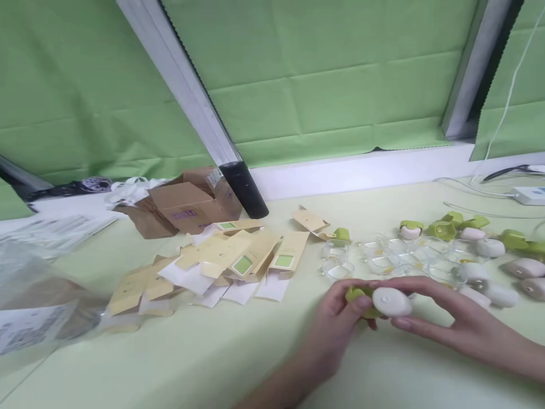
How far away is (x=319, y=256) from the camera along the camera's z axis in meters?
0.371

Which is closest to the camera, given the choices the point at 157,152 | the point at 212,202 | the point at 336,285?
the point at 336,285

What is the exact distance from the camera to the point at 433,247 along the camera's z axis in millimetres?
304

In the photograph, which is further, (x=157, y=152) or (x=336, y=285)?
(x=157, y=152)

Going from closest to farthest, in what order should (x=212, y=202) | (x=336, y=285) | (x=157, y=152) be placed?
1. (x=336, y=285)
2. (x=212, y=202)
3. (x=157, y=152)

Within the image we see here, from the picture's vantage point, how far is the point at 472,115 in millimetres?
427

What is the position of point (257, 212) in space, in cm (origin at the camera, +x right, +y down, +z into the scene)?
(-4.0, 3.2, 56.4)

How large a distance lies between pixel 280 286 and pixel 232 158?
0.532m

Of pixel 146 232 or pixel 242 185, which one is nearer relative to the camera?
pixel 242 185

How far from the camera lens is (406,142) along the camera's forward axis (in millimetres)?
518

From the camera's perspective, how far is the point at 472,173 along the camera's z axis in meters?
0.490

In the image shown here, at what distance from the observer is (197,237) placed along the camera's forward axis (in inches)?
18.28

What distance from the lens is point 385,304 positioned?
0.543 ft

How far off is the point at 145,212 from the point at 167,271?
0.275 meters

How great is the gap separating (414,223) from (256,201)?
1.332ft

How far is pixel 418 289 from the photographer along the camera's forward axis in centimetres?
16.3

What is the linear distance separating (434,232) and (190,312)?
491 millimetres

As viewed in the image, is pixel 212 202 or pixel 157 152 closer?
pixel 212 202

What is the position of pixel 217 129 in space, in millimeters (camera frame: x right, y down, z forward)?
(-158, -299, 582)

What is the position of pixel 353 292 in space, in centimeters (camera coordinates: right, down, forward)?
(9.8, 14.3, 20.9)

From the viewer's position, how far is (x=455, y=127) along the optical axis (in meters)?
0.465

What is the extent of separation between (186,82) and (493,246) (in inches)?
32.51

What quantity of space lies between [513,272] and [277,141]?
0.681m
